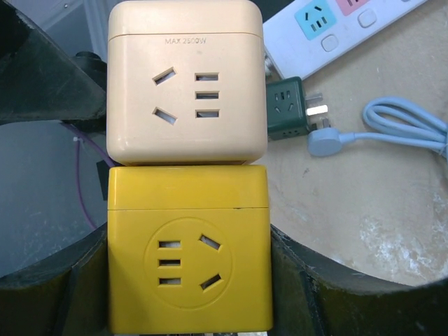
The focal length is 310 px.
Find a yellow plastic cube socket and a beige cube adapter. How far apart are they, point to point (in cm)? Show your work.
Yellow plastic cube socket: at (188, 213), depth ≈ 10.4 cm
Beige cube adapter: at (186, 87), depth ≈ 10.1 cm
Offset across the image ≈ 4.2 cm
Depth offset = 10.4 - 10.1 = 0.3 cm
Straight-line distance = √(offset across the image² + depth offset²) = √(4.2² + 0.3²) = 4.2 cm
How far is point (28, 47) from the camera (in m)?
0.166
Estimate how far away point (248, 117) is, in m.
0.101
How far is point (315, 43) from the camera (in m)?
0.336
